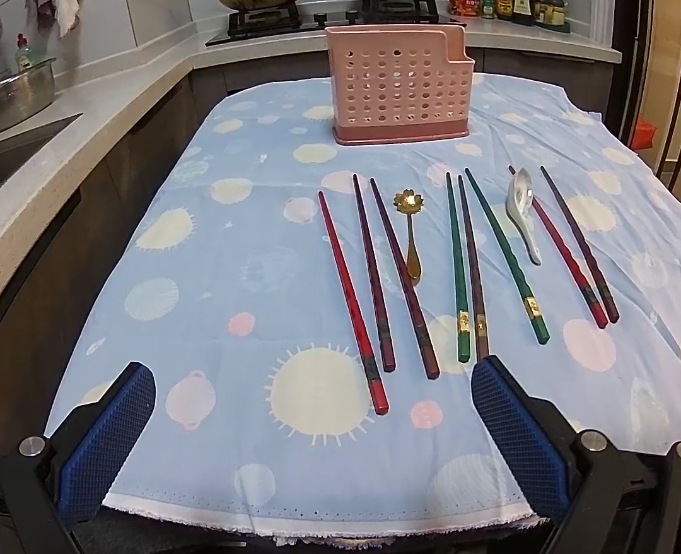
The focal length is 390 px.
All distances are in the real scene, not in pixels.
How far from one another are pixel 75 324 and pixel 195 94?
0.741 m

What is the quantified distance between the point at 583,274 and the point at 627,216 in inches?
5.60

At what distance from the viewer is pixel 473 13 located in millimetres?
1123

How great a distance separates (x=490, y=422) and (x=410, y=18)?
3.949 feet

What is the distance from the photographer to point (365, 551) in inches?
7.01

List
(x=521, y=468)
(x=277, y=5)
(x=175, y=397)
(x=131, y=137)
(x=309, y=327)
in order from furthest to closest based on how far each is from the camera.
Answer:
(x=277, y=5) → (x=131, y=137) → (x=309, y=327) → (x=175, y=397) → (x=521, y=468)

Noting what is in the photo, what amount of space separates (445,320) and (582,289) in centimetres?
12.6

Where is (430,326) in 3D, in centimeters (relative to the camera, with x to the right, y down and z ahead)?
(6.2, 3.4, 26.2)

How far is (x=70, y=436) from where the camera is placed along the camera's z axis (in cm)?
6.7

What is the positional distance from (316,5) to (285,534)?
1.554 m

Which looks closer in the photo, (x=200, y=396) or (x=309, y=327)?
(x=200, y=396)

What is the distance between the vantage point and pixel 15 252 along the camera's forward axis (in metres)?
0.290

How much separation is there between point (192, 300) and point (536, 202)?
0.339 meters

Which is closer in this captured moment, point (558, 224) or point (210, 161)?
point (558, 224)

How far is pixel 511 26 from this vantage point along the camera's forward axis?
978mm

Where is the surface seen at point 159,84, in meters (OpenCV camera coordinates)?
(-0.363, -0.386, 0.656)

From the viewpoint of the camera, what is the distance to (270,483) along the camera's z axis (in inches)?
7.41

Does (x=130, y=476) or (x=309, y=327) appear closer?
(x=130, y=476)

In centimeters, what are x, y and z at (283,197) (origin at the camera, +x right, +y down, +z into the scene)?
(-5.7, -8.1, 38.5)

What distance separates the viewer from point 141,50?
2.620 ft

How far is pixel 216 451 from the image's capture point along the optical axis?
201 mm

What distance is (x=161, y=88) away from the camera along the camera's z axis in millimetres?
668

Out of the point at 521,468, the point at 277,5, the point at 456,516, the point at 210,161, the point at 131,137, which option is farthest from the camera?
the point at 277,5
